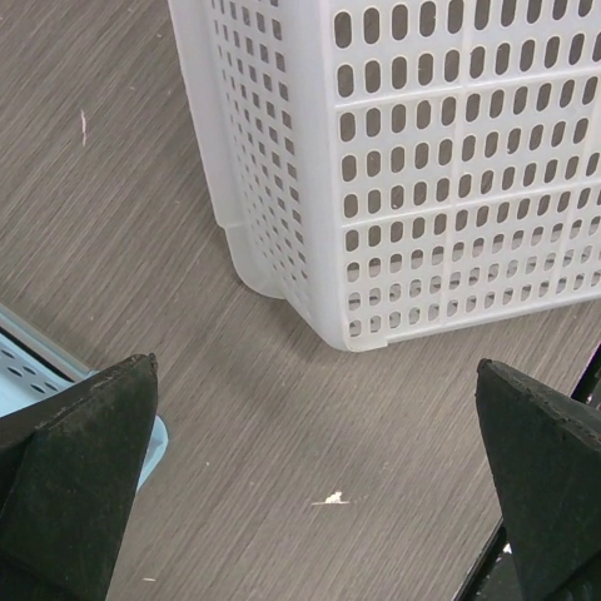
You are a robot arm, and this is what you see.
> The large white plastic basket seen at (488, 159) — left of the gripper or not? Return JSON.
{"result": false}
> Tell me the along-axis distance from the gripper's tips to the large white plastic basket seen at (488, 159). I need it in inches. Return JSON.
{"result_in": 3.7}
